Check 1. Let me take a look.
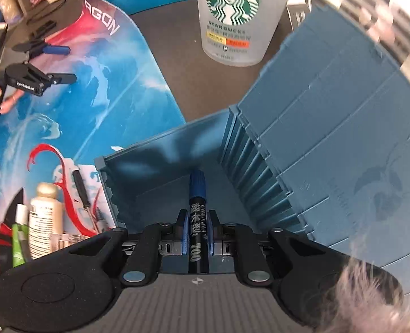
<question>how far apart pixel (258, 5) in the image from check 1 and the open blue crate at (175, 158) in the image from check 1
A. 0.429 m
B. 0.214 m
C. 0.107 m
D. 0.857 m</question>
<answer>B</answer>
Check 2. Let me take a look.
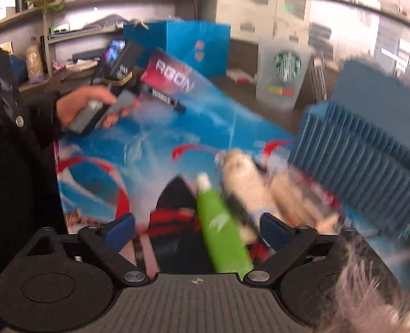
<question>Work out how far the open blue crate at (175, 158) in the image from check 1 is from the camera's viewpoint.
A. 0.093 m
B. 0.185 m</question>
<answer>B</answer>
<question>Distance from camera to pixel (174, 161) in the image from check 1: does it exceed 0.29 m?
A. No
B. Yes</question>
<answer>A</answer>
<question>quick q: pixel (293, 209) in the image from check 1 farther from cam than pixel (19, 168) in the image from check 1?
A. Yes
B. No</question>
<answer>B</answer>
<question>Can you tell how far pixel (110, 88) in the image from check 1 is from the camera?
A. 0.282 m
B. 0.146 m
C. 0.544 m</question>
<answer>A</answer>
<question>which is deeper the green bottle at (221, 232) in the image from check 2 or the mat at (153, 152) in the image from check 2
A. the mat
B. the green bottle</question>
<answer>A</answer>
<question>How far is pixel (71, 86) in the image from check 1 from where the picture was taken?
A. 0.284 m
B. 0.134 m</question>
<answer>A</answer>
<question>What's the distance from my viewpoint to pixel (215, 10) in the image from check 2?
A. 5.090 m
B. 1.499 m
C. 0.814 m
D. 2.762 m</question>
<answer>C</answer>
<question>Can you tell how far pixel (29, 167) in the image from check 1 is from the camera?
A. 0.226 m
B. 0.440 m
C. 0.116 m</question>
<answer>A</answer>
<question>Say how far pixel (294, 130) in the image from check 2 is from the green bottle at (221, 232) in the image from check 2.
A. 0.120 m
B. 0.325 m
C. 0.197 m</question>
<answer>B</answer>
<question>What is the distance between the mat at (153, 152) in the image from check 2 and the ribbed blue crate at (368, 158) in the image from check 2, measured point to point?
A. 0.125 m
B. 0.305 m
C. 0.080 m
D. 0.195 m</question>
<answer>B</answer>
